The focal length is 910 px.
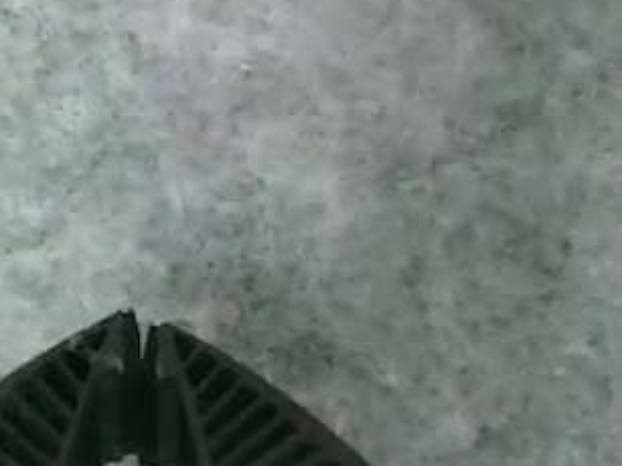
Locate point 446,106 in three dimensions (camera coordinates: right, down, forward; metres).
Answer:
(0.020, -0.019, 0.139)

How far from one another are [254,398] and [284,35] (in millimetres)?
56

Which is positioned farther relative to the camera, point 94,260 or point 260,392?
point 94,260

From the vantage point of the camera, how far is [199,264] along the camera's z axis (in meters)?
0.134

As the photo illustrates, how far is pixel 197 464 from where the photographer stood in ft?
0.324

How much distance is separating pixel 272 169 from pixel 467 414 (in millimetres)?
45

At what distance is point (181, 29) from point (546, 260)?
0.064 m

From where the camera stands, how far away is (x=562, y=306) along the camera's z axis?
139 mm

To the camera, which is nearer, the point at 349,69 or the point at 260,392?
the point at 260,392

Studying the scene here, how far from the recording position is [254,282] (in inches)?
5.30

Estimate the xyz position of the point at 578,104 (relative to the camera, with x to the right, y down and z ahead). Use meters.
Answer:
(0.040, -0.019, 0.141)

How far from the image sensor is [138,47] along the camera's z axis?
0.135 m

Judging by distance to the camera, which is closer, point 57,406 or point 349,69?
point 57,406

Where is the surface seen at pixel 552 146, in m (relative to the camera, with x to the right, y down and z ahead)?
(0.036, -0.013, 0.140)

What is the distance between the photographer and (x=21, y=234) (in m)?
0.131

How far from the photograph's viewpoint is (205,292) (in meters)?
0.134

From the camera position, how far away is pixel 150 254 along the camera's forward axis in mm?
133

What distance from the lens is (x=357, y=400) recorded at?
13.5 cm

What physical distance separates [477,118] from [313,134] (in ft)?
0.081

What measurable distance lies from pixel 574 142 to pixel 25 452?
0.090 m

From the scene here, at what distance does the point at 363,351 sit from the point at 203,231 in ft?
0.096
